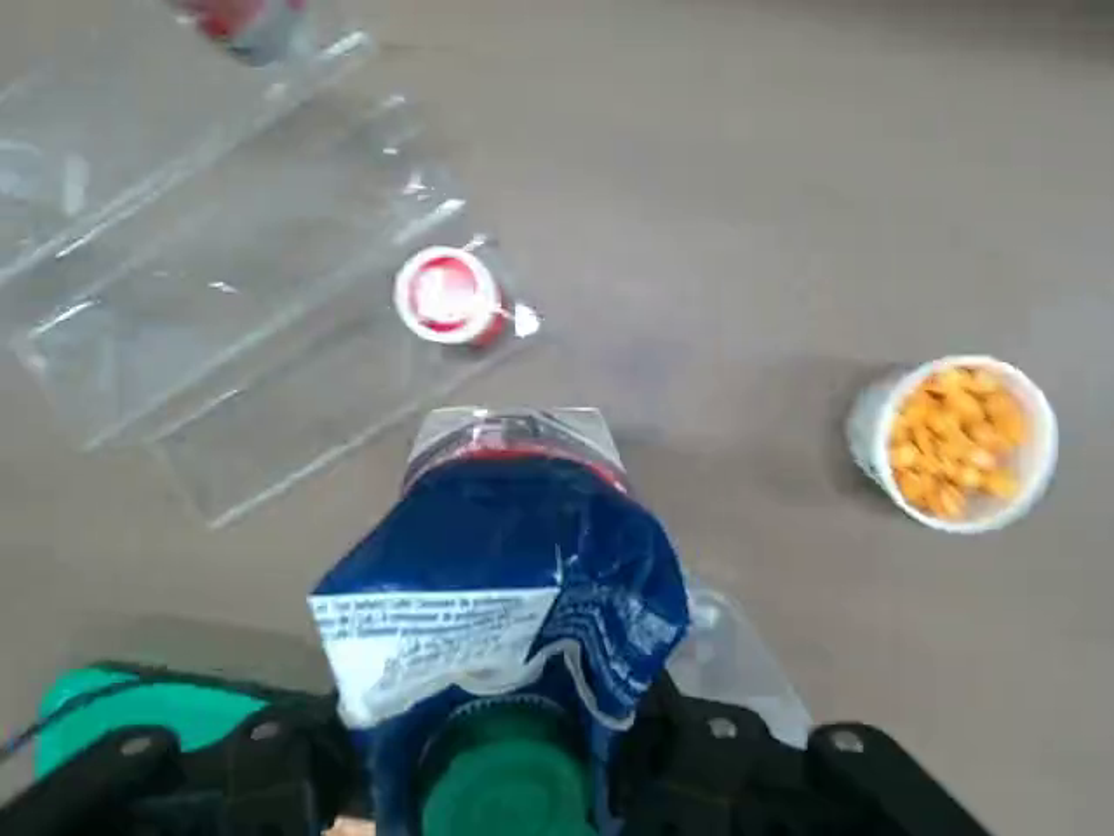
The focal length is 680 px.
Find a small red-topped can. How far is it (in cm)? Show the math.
Position in the image: (448, 293)
Edges: (423, 252), (473, 345)
Size in the image = √((473 - 423)² + (345 - 252)²) = 106 px
True size ≈ 6.1 cm
Depth = focal length · true size / size in the image = 680 · 6.1 / 106 = 39.1 cm
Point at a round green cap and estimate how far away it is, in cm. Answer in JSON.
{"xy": [505, 774], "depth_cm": 9.4}
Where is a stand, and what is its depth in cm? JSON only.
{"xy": [225, 349], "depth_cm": 50.4}
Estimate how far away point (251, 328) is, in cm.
50.2
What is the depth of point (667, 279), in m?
0.50
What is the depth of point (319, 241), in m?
0.49
